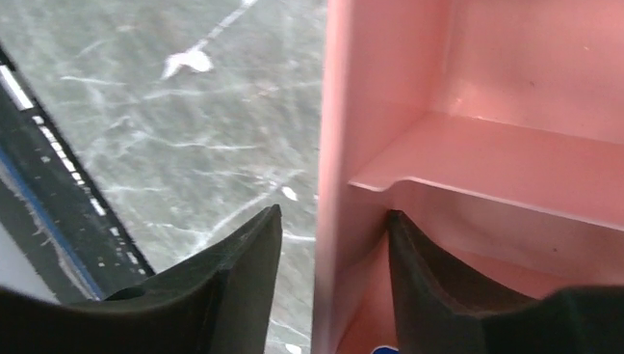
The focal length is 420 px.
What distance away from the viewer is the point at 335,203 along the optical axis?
107 mm

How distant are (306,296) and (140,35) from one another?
16.5 cm

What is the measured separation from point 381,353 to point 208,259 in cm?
8.0

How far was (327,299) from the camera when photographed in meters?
0.120

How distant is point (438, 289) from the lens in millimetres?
76

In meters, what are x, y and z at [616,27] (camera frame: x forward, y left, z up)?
(0.127, -0.100, 0.049)

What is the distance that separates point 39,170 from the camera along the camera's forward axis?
0.304 meters

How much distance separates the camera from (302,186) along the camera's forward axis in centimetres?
21.0

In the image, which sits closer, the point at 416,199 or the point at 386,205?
the point at 386,205

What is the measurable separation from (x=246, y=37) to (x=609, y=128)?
15.3cm

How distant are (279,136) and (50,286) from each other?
267mm

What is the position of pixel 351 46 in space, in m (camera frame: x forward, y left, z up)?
(0.095, -0.009, 0.030)

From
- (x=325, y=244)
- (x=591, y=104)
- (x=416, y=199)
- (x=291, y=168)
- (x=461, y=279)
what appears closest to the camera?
(x=461, y=279)

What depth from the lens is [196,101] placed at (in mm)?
220

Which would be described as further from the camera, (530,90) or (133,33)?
(133,33)

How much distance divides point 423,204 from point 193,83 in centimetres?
12.9

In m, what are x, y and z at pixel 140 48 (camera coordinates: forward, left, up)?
(0.223, 0.089, 0.067)

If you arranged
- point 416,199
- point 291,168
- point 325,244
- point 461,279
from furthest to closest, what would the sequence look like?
point 291,168, point 416,199, point 325,244, point 461,279

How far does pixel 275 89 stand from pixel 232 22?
0.117ft

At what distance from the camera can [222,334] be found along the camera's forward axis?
0.087 m

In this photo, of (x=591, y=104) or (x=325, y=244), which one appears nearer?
(x=325, y=244)

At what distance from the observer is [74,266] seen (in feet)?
1.079

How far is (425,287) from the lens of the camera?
7.8cm
